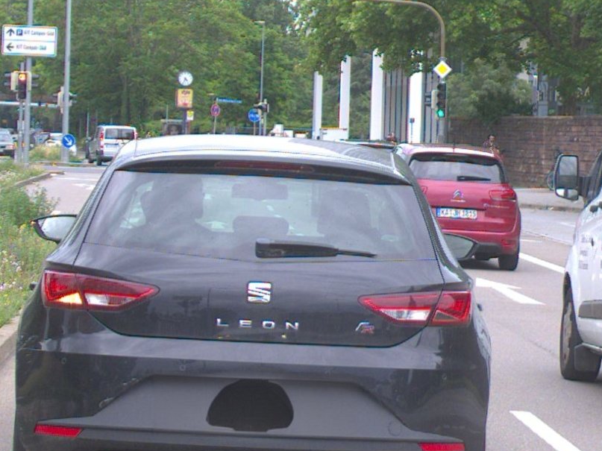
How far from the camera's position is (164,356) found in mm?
8320

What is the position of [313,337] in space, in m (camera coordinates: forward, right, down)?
(8.37, 0.04, 0.36)

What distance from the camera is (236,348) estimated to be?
27.5 ft

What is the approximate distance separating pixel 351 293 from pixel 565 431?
5.47 m

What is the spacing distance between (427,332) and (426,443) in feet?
1.21

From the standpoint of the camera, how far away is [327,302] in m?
8.33

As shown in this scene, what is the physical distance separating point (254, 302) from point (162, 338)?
326 mm

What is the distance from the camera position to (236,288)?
8408 mm

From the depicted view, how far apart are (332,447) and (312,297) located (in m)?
0.49

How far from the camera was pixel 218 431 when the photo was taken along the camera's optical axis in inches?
328

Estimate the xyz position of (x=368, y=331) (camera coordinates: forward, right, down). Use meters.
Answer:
(8.35, 0.22, 0.34)

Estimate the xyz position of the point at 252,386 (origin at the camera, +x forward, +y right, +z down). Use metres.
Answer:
(8.29, -0.16, 0.52)

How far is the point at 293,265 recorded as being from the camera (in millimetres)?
8438

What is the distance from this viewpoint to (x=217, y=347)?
8357mm

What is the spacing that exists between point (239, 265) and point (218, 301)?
5.8 inches

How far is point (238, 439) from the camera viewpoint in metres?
8.29

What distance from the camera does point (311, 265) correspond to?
330 inches

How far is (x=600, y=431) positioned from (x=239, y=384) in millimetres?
5612
